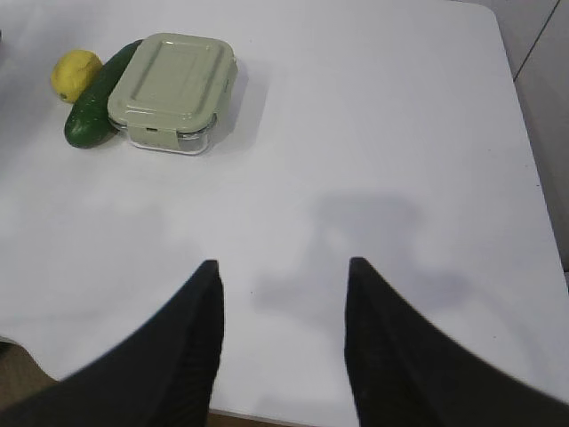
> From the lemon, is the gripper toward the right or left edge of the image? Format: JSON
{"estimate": "right"}
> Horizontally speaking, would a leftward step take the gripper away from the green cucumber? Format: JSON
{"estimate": false}
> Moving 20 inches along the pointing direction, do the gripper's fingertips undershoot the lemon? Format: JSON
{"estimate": false}
